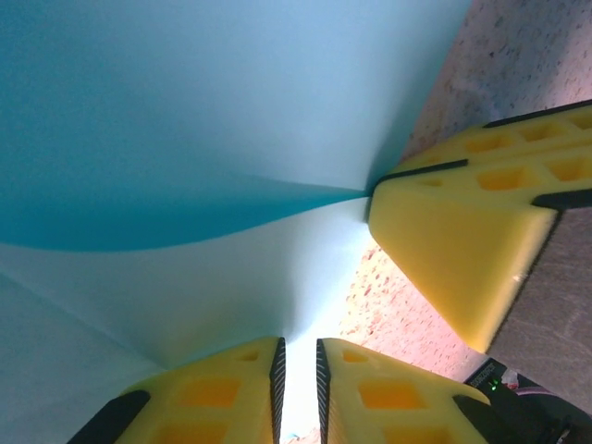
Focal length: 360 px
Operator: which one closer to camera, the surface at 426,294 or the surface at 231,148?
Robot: The surface at 231,148
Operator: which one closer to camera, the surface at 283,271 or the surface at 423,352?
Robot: The surface at 283,271
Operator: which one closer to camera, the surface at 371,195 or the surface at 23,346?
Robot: The surface at 23,346
